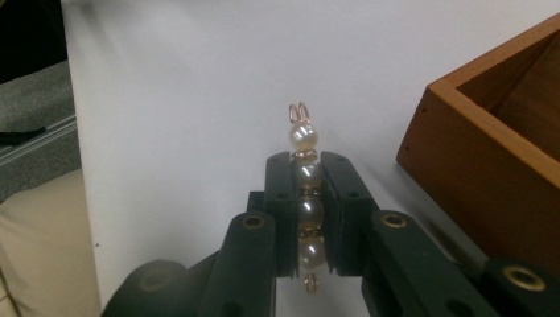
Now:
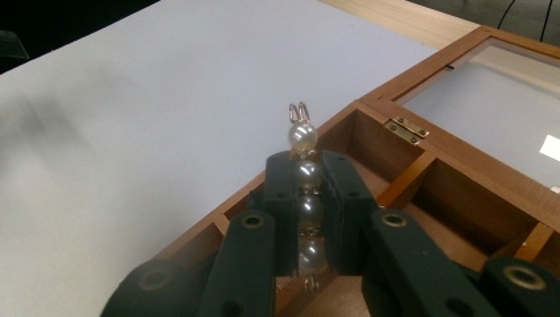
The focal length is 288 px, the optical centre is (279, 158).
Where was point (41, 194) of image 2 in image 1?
[193, 42]
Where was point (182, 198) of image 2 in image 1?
[390, 58]
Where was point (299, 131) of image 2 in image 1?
moved
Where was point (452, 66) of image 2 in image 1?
out of view
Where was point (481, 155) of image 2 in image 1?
out of view
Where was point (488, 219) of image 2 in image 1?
out of view
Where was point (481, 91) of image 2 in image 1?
out of view
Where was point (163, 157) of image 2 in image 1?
[347, 17]
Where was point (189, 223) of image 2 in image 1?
[409, 84]
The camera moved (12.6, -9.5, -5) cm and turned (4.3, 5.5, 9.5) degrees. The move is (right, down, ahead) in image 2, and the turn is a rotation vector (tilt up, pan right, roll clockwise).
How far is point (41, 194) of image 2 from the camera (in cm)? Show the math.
In image 1: (193, 42)
Lens distortion: small
Corrected for the turn = (193, 42) rotated by (-4.3, -5.5, -9.5) degrees = (148, 81)
Disparity in y = 81 - 194 = -113 px
Pixels from centre = 81 - 158 = -77 px
Depth = (focal length * move down - pixels from centre * move ahead) / disparity = (288 * (-9.5) - (-77) * (-5)) / (-113) = (-2736 - 385) / (-113) = -3121 / (-113) = 27.6 cm
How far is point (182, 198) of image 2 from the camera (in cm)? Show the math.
In image 1: (390, 58)
Lens distortion: small
Corrected for the turn = (390, 58) rotated by (-4.3, -5.5, -9.5) degrees = (342, 70)
Disparity in x = 342 - 182 = 160 px
Pixels from centre = 342 - 279 = 63 px
Depth = (focal length * move right - pixels from centre * move ahead) / disparity = (288 * 12.6 - 63 * (-5)) / 160 = (3628.8 - (-315)) / 160 = 3943.8 / 160 = 24.6 cm
